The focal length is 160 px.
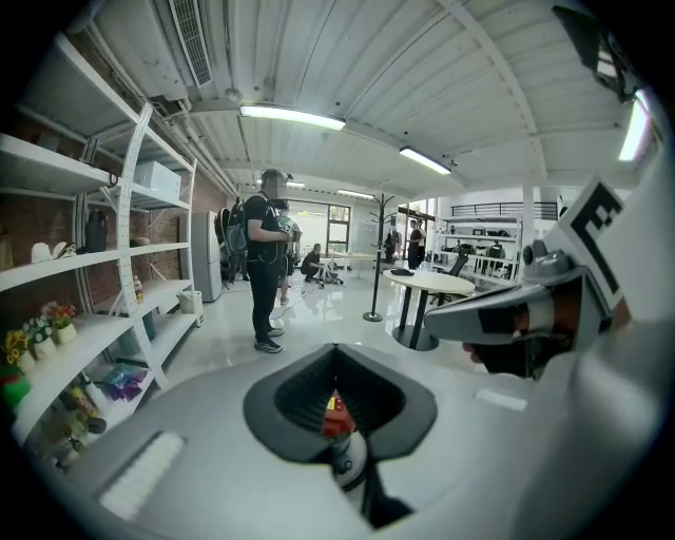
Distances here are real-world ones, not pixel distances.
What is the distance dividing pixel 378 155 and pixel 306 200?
9.726ft

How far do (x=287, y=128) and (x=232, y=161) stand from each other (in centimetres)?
176.4

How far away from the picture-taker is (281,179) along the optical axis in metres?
1.23

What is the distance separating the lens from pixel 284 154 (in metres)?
2.79

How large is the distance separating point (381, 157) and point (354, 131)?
1.25 metres

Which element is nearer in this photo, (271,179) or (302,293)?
(271,179)

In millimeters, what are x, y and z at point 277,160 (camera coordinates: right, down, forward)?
(-1360, -2500, 3046)

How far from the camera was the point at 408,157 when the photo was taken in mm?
2621

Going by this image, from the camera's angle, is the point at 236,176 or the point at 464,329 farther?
the point at 236,176

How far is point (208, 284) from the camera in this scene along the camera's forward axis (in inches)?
84.97

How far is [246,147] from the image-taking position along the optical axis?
7.419 feet

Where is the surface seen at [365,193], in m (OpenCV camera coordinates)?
(0.798, -2.307, 4.392)

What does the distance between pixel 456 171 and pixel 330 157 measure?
2831 mm

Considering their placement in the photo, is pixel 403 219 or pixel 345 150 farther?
pixel 403 219

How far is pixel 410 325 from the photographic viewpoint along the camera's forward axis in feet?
6.33

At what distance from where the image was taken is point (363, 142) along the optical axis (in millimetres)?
2341

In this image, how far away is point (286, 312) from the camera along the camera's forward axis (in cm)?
220.8

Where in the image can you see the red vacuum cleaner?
[335, 418]
